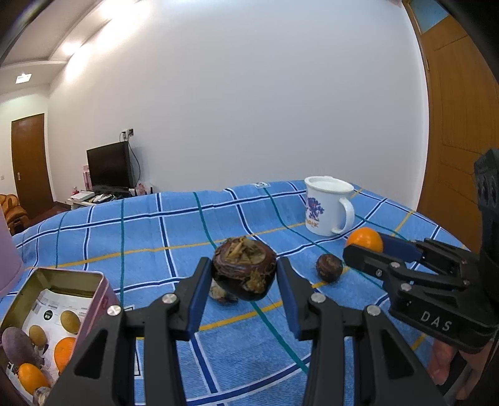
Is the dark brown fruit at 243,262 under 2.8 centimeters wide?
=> no
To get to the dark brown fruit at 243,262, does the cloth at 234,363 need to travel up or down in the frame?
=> up
